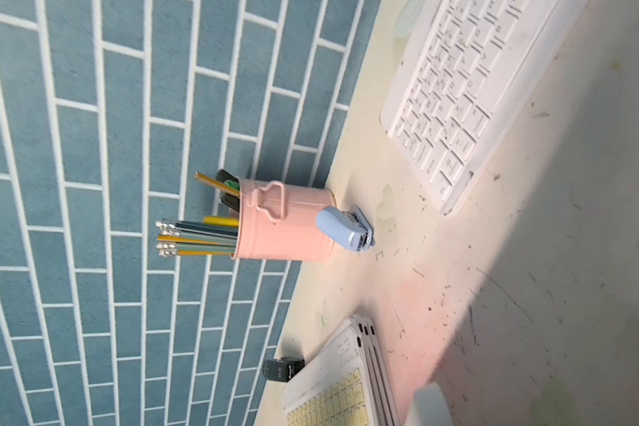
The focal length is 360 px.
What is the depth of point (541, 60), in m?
0.21
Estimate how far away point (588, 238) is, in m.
0.18
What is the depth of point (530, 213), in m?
0.21
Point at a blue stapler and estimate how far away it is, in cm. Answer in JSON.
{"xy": [347, 226], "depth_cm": 36.2}
